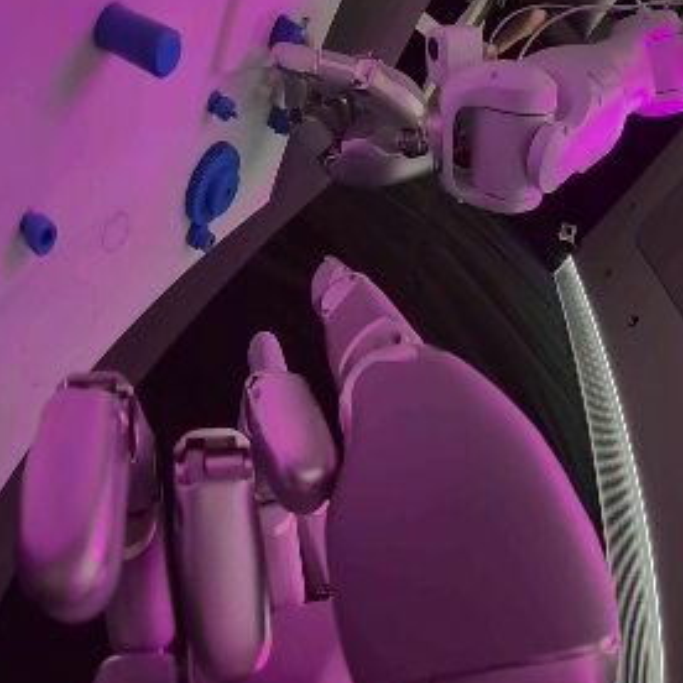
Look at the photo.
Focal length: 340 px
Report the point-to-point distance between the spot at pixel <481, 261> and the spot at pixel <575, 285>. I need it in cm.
126.6
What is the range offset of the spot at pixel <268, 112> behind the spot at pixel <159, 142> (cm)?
11.3
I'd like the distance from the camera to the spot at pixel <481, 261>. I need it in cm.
172.9
